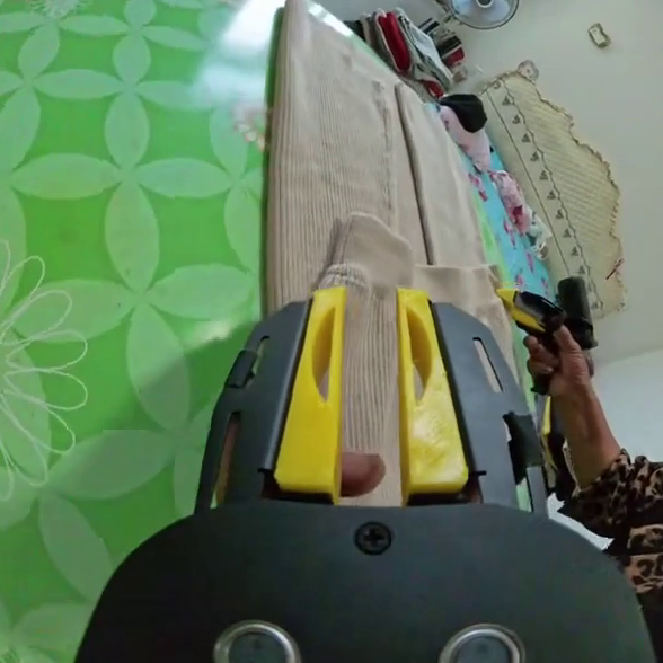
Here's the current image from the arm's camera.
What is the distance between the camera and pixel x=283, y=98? Roughly 9.6in.
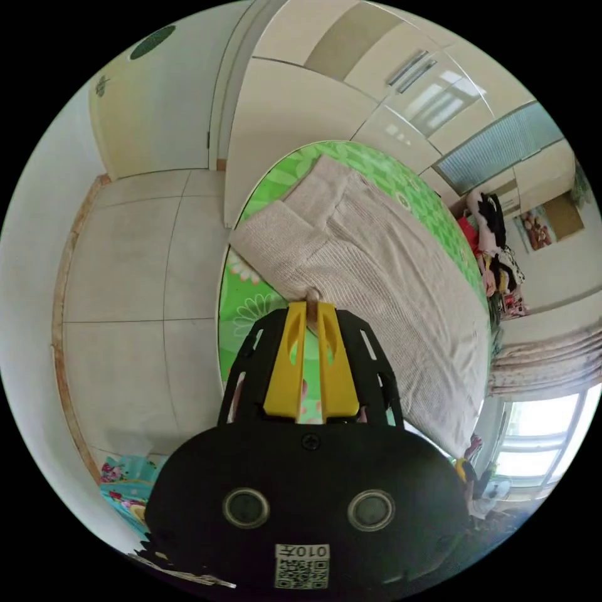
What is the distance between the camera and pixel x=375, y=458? Roughly 1.6in.
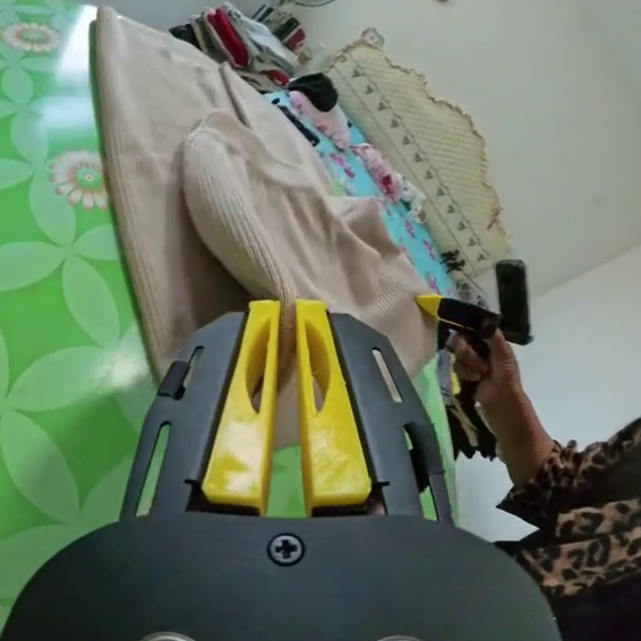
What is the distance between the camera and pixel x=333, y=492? Roughly 2.5in.
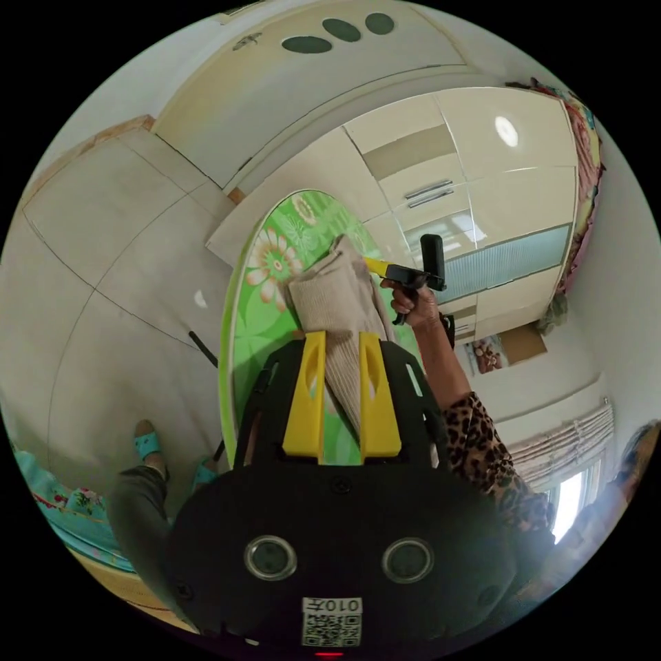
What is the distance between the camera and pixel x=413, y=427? Roughly 2.7in.
